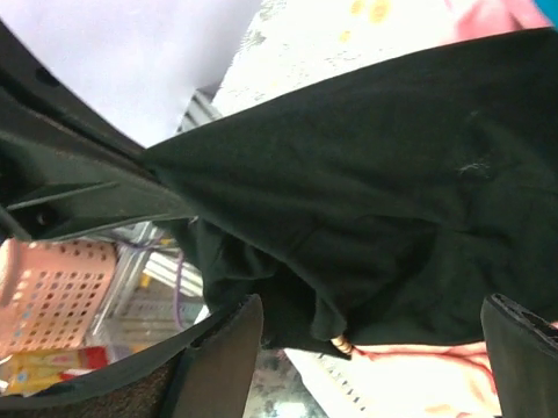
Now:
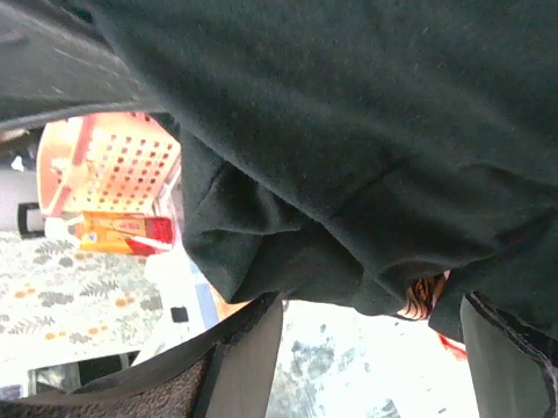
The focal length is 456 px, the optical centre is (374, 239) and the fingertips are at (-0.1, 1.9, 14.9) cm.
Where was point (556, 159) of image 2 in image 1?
[407, 203]
